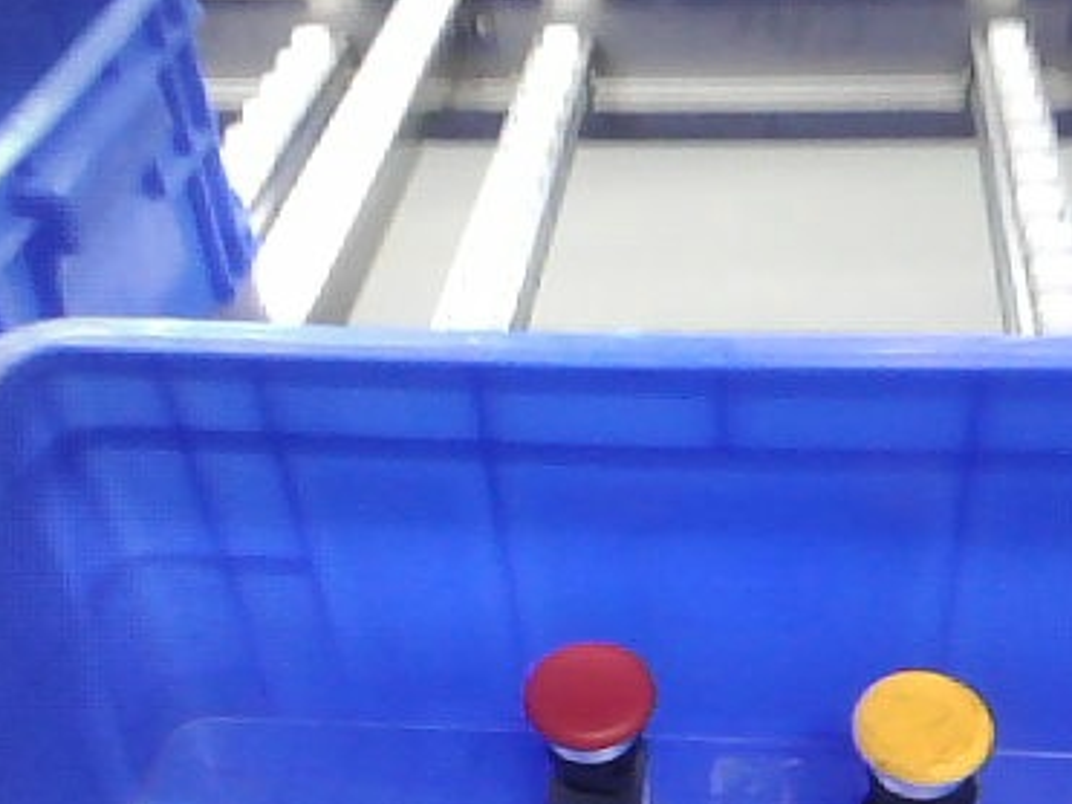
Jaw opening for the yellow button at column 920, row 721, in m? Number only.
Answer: 0.037
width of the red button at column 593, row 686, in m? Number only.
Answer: 0.037
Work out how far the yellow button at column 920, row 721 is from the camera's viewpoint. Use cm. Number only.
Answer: 38.3
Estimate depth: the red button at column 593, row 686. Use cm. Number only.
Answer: 39.7
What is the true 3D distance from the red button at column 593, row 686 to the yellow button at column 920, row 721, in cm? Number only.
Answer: 9.0
